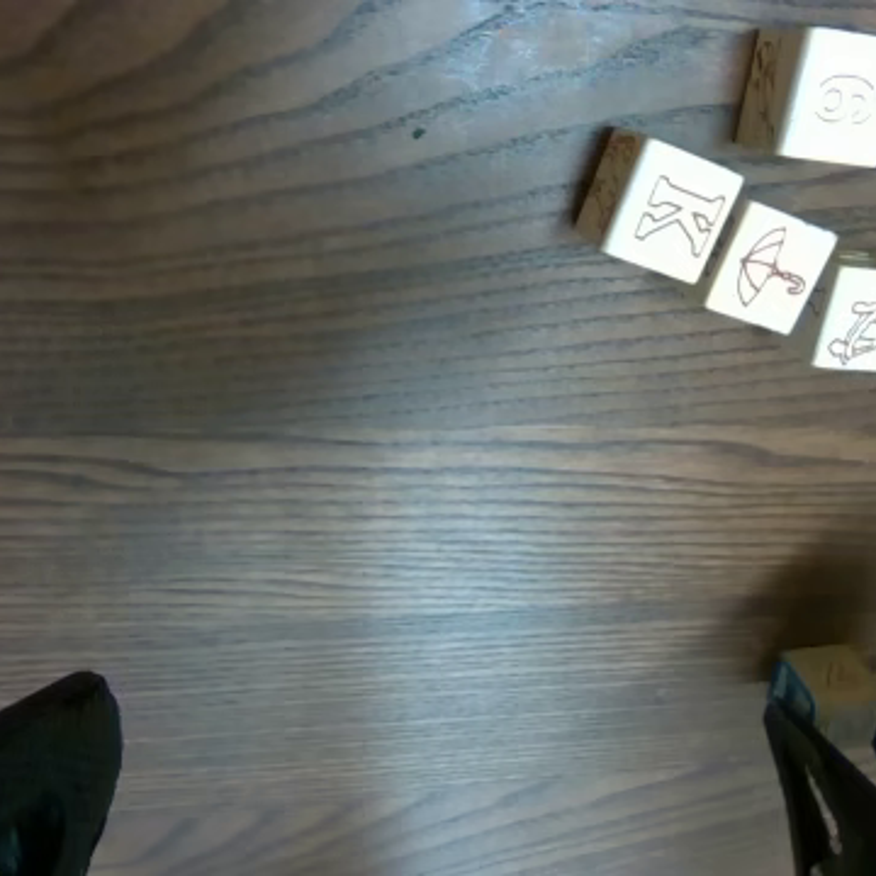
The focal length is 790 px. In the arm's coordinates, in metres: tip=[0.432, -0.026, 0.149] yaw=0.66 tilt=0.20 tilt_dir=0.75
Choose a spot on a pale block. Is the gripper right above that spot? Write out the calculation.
Pale block: pixel (655, 210)
Where the gripper would land: (415, 334)
Gap right in the picture ≈ 0.060 m
Gap up in the picture ≈ 0.038 m
Picture right, in the arm's axes = (cos(yaw), sin(yaw)) = (cos(0.66), sin(0.66)) = (0.790, 0.613)
Picture up, in the arm's axes = (-sin(yaw), cos(yaw)) = (-0.613, 0.790)
Move = gap right × picture right + gap up × picture up = 0.060 × (0.790, 0.613) + 0.038 × (-0.613, 0.790) = (0.024, 0.067) m
New position = tip + move = (0.432, -0.026) + (0.024, 0.067) = (0.456, 0.041) m
Distance to move = √(0.024² + 0.067²) = 0.071 m
Lined up (within 0.02 m)? 0.071 ≥ 0.02, so no
